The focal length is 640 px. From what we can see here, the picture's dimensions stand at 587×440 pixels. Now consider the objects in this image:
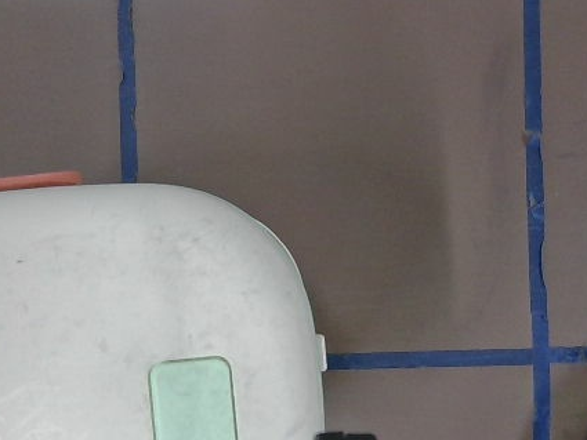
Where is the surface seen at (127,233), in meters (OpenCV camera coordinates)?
(-0.053, 0.004, 0.206)

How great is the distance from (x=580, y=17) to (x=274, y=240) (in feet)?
0.887

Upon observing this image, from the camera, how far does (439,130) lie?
1.269ft

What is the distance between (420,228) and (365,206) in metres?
0.036

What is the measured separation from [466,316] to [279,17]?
0.703 feet

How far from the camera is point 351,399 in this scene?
38.7 cm

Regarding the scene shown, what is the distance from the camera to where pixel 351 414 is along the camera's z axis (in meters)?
0.386

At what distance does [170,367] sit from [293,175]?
20.6 centimetres

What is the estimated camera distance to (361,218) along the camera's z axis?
388mm

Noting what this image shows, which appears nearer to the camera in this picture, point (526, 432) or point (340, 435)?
point (340, 435)

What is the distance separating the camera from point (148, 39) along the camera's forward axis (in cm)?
39.3

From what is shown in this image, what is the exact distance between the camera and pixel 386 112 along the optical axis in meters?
0.388

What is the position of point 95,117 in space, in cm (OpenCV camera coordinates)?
(-12.1, -6.2, 39.4)

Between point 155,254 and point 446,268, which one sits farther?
point 446,268

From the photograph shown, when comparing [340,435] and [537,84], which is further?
[537,84]

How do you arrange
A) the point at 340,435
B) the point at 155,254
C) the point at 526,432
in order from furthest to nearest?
the point at 526,432, the point at 155,254, the point at 340,435

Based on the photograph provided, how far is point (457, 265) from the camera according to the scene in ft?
1.265

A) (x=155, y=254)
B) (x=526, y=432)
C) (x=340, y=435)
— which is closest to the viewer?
(x=340, y=435)

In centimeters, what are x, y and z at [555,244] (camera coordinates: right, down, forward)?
(15.9, 1.5, 38.4)

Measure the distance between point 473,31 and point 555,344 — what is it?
19.6 centimetres

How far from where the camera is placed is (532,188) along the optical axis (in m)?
0.385

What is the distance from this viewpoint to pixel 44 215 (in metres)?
0.208

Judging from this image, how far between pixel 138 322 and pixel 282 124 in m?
0.213
